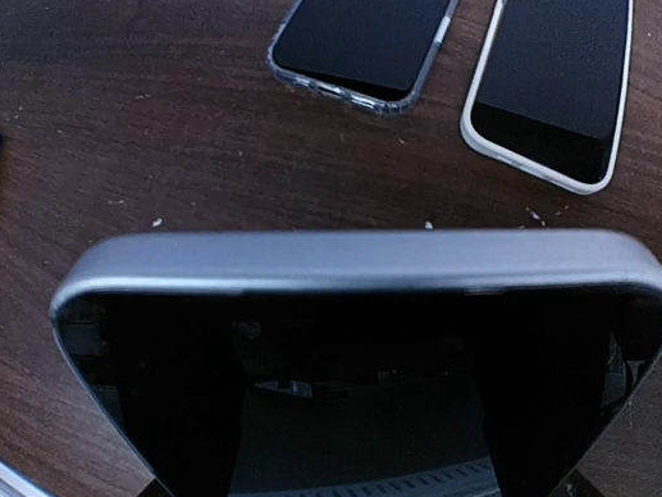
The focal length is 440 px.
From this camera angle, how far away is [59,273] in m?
0.190

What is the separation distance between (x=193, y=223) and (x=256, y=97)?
0.215ft

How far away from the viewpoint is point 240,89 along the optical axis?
0.197 meters

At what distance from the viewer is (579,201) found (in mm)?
176

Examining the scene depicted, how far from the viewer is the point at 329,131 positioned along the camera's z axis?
0.190 metres

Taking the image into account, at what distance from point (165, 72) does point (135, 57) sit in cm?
2.6

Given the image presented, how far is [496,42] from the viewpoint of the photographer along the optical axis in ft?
0.592

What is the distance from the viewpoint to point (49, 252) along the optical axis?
19.3 centimetres

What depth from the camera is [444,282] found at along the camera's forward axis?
0.035m

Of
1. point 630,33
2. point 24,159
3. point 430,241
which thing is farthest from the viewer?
point 24,159

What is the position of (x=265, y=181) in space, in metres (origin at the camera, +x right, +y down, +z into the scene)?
(-0.029, -0.029, 0.189)

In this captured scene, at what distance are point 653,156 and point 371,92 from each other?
0.149 metres

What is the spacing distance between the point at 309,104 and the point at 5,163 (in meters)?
0.184

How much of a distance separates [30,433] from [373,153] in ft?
0.745

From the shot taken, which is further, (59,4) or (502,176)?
(59,4)

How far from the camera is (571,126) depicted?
171mm

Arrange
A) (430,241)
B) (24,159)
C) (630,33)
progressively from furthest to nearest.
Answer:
(24,159)
(630,33)
(430,241)

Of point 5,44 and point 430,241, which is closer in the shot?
point 430,241

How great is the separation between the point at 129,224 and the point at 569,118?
0.210m

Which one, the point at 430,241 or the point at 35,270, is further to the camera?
the point at 35,270

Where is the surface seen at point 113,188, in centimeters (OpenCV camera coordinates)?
(-10.7, -2.9, 19.5)

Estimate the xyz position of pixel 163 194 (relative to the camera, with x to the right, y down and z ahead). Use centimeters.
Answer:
(-7.8, -2.5, 19.2)

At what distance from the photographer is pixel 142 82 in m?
0.203
